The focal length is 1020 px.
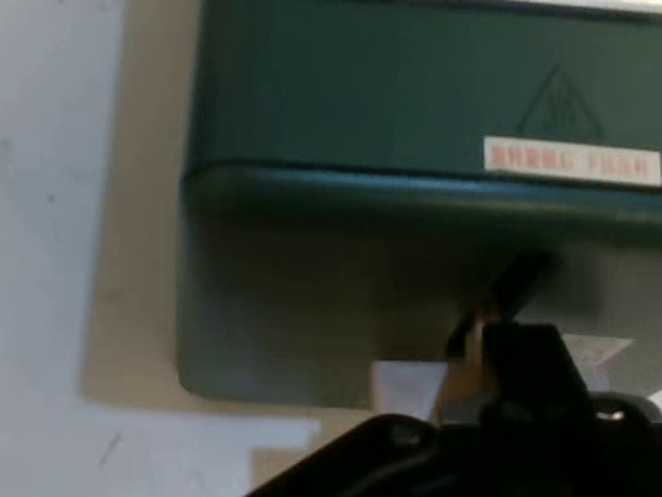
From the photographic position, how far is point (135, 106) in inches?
13.22

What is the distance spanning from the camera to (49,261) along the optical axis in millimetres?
314

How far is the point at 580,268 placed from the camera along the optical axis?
18.3 cm

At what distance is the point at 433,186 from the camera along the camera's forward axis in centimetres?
16.7

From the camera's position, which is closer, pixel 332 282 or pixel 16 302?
pixel 332 282

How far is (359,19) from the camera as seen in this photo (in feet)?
0.57

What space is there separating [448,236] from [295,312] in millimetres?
51

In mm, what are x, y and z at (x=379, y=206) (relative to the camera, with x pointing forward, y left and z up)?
(167, -8, 7)

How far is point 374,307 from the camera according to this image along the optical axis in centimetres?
20.8

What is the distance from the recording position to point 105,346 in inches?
12.09

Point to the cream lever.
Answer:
(470,349)

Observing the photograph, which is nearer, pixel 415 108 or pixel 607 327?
pixel 415 108

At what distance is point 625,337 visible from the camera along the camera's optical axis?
0.22 metres

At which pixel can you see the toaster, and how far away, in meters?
(475, 106), 0.171 meters

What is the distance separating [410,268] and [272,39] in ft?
0.16

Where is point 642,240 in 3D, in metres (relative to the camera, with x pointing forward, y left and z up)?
(0.172, -0.053, 0.001)

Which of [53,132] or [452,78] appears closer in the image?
[452,78]

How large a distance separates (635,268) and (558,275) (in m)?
0.01
